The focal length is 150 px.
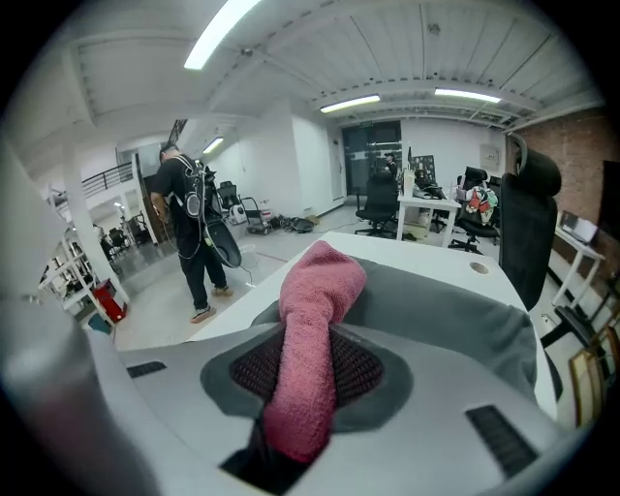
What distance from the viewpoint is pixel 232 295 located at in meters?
1.459

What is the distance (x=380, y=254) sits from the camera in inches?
15.71

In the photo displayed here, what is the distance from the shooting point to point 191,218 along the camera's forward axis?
95.1 cm

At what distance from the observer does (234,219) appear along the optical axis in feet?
10.196

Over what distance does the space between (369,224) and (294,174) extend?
6.177 ft

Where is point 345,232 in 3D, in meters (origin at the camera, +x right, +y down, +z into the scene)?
(0.702, -0.381, 2.710)

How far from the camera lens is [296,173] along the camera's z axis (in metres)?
2.818

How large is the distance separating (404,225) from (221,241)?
254.1 cm

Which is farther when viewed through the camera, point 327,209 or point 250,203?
point 327,209

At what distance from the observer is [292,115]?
2.274 meters

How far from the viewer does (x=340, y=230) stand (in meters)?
2.821

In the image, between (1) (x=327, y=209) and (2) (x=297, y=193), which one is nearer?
(2) (x=297, y=193)

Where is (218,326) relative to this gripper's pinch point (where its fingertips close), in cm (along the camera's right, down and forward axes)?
(-15.9, 8.6, 12.3)

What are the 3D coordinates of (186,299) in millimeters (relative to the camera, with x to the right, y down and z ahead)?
(-1452, 569, 1407)

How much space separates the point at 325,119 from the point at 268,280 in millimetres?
4585

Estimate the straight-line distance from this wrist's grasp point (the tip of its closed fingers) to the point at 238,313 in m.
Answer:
0.210

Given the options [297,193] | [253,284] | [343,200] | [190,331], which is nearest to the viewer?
[190,331]

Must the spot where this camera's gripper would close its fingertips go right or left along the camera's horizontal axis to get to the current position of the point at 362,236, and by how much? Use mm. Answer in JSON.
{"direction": "right", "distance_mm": 208}

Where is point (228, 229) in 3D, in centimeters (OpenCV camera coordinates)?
(-74.7, -21.6, 126.1)

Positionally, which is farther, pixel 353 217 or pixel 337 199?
pixel 337 199

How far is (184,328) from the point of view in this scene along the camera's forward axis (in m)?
1.044

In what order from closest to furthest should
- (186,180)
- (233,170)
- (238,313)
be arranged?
(238,313), (186,180), (233,170)

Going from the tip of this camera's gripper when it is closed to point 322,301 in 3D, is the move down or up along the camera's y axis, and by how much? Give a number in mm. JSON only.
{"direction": "up", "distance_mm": 20}

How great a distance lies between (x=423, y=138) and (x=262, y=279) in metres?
5.114

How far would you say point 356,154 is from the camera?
13.648 ft

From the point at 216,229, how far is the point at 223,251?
20.5 centimetres

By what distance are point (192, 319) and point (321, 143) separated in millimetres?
4228
